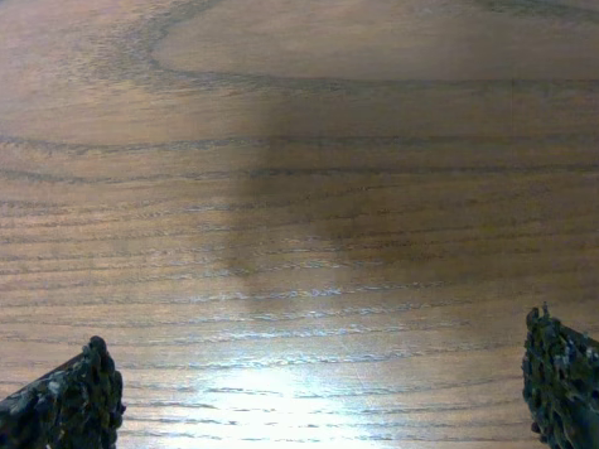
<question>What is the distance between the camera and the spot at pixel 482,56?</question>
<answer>5.6 in.</answer>
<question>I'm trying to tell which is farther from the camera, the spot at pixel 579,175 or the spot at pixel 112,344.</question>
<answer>The spot at pixel 112,344.</answer>
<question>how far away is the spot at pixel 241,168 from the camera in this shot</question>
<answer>6.0 in.</answer>
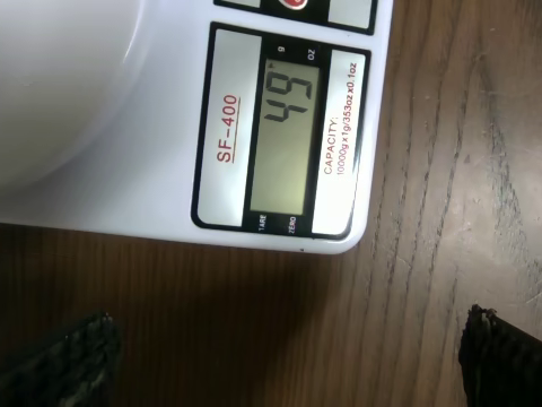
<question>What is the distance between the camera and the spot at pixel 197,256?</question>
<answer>5.9 in.</answer>
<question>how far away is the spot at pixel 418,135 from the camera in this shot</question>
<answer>5.7 in.</answer>
